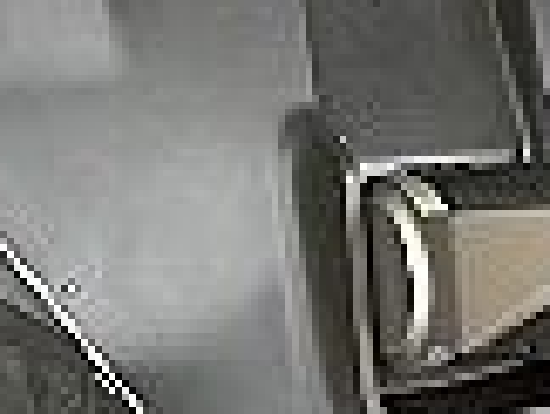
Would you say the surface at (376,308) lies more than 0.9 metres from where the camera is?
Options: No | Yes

No

